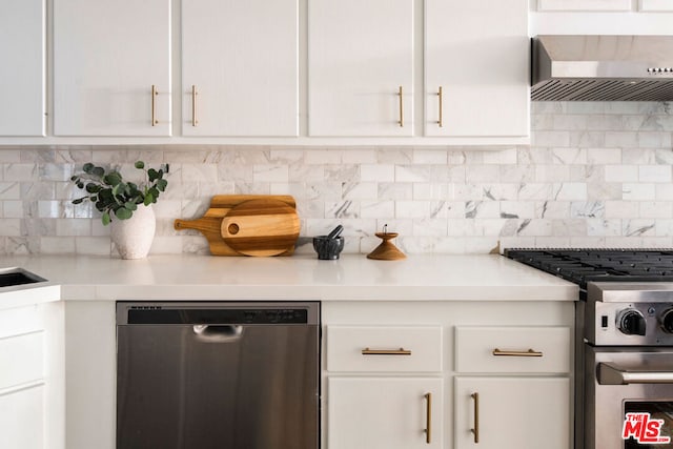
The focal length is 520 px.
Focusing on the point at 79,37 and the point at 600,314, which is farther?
the point at 79,37

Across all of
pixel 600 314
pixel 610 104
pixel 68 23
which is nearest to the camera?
pixel 600 314

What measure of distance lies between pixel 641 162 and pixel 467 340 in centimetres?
134

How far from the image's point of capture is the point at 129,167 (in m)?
2.29

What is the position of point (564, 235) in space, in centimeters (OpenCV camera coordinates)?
(101, 5, 231)

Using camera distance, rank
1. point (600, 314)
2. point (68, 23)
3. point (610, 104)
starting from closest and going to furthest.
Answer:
point (600, 314)
point (68, 23)
point (610, 104)

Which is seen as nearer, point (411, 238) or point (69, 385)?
point (69, 385)

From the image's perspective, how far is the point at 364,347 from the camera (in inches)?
62.2

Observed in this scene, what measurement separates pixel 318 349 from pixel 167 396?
47 cm

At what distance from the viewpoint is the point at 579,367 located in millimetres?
1558

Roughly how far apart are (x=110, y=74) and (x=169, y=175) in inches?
19.6

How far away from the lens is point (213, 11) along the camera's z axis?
6.36 feet

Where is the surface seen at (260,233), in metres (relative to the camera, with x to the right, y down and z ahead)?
(-0.32, 0.04, 2.22)

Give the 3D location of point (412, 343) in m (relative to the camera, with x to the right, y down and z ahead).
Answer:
(0.23, 0.36, 1.58)

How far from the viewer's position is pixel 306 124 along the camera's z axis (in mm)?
1961

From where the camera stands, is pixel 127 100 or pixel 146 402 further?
pixel 127 100

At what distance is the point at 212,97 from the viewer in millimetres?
1948

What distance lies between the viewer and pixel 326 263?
2049 mm

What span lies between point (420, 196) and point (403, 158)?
7.2 inches

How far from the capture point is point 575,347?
5.17 feet

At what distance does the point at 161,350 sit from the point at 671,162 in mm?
2228

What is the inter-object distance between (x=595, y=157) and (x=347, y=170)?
109 cm

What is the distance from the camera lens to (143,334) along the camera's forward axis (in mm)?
1577
